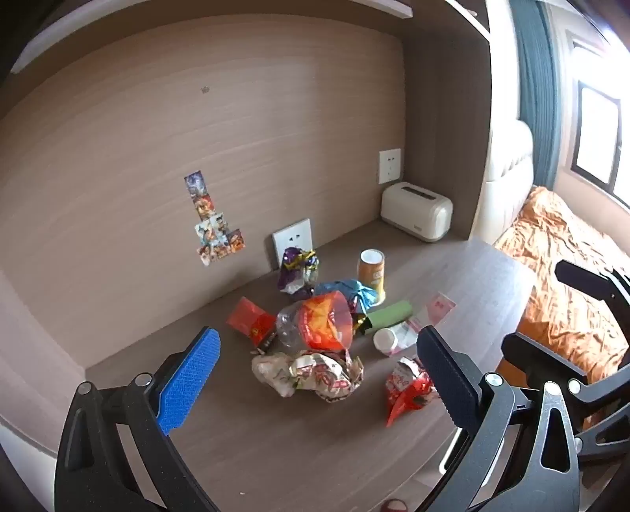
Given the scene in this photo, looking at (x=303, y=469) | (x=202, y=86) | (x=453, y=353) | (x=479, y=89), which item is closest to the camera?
(x=453, y=353)

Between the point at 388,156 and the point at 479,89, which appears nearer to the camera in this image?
the point at 479,89

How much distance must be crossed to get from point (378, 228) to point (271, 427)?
1.647 feet

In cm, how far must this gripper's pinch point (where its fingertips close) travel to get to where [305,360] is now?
17.1

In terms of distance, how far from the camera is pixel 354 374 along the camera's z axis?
0.280m

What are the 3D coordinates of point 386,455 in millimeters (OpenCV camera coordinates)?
(85, 233, 214)

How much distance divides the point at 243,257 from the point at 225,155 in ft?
0.635

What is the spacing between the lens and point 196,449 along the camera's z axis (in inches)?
8.85

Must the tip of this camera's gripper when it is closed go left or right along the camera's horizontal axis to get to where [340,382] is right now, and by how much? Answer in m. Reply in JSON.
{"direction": "right", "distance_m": 0.031}

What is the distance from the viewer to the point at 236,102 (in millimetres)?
296

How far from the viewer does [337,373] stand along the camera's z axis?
0.262m

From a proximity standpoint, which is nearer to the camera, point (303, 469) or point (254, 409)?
point (303, 469)

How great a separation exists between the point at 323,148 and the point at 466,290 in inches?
15.47

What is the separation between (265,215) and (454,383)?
409 mm

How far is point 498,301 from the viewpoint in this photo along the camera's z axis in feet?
1.223

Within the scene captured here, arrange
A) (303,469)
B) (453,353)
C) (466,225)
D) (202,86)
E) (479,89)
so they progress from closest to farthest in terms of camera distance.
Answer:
(453,353) → (303,469) → (202,86) → (479,89) → (466,225)

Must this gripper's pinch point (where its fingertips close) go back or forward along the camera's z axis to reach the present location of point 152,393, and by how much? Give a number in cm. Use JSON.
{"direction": "back", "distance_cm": 7.1}

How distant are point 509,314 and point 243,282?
532 millimetres

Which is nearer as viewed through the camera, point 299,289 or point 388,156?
point 299,289

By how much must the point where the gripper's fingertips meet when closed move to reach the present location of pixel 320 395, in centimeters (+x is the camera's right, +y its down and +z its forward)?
(0.7, 13.6, 14.9)

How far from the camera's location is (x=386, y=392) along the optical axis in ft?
0.933

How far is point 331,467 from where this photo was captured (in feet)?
0.692

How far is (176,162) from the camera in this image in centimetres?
29.1

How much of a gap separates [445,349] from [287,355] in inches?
10.53

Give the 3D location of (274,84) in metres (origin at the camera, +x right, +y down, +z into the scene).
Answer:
(-0.066, -0.288, 0.312)

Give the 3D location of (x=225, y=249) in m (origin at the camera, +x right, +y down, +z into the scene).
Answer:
(-0.162, -0.023, 0.414)

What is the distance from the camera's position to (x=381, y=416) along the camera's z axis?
25.7cm
